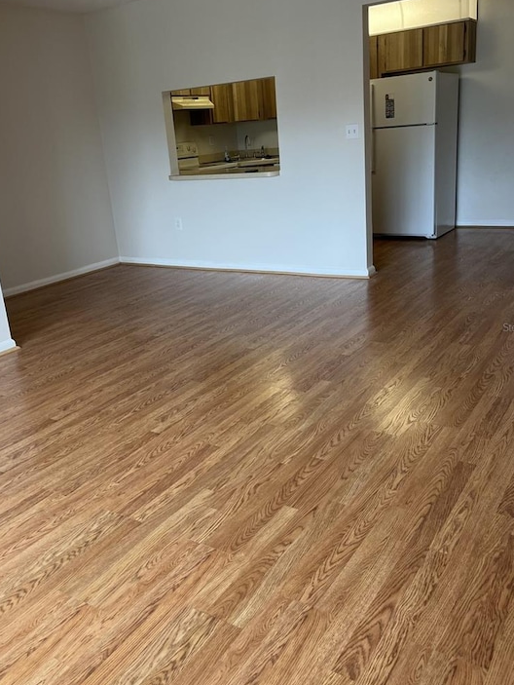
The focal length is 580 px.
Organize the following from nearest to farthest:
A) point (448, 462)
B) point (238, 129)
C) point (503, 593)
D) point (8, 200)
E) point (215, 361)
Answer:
point (503, 593)
point (448, 462)
point (215, 361)
point (8, 200)
point (238, 129)

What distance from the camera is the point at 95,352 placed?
3770 mm

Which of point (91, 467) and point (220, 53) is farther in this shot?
point (220, 53)

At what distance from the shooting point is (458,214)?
7026mm

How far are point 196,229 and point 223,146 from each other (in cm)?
302

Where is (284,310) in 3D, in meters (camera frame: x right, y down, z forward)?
(0.20, -0.24, 4.35)

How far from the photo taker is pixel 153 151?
582 centimetres

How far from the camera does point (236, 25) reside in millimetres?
4891

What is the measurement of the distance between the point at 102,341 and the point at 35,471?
1.64m

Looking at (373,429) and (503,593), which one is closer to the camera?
(503,593)

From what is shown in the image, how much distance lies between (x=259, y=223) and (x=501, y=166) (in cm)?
313

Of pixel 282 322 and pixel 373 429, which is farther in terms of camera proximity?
pixel 282 322

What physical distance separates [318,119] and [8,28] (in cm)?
290

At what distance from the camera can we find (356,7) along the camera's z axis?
4.36m

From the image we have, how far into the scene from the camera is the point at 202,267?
234 inches

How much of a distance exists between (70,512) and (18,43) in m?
4.76

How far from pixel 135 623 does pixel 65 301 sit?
3.91 metres

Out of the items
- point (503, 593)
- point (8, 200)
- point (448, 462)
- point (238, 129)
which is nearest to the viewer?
point (503, 593)

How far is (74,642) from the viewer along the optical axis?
1.57 m

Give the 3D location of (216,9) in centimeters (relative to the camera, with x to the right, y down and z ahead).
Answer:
(-35, -286, 493)

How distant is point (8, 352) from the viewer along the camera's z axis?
3.87 m

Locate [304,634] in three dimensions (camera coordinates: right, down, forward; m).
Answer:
(0.12, 0.76, 1.55)

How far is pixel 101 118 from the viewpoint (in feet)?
19.9
